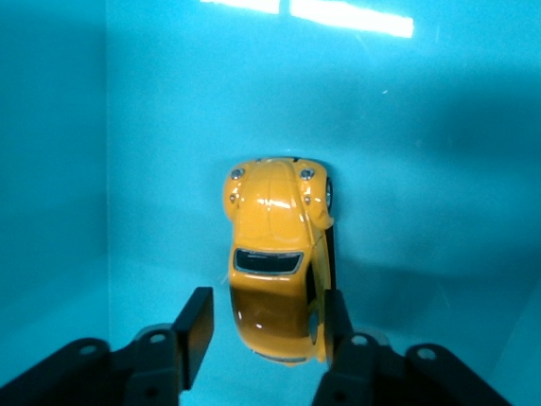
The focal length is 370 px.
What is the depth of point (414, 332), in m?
0.186
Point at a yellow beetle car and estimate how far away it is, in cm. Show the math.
Pixel: (272, 255)
Edges: (275, 158), (286, 364)
Span in the image = √((286 - 275)² + (364 - 158)²) = 206 px
True span ≈ 9.3 cm
Distance = focal length · true span / span in the image = 370 · 9.3 / 206 = 16.7 cm
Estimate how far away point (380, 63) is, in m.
0.152
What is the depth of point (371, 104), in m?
0.158
